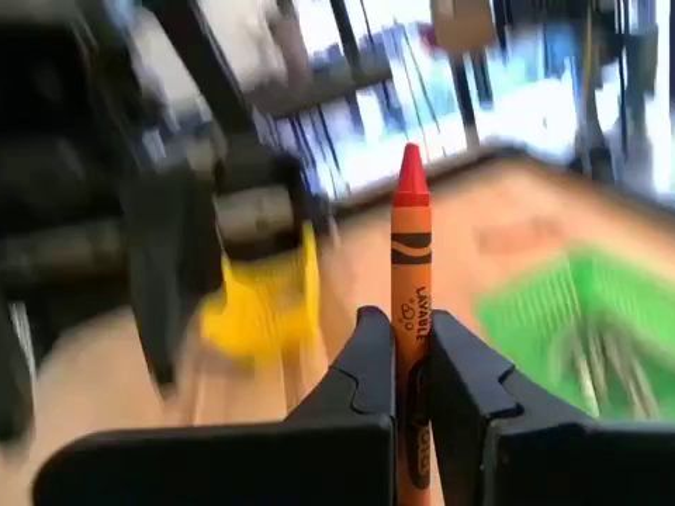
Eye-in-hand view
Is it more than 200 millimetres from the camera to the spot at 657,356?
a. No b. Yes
b. Yes
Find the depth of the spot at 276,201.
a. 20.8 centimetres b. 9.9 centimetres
a. 20.8 centimetres
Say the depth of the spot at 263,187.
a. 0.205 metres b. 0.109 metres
a. 0.205 metres
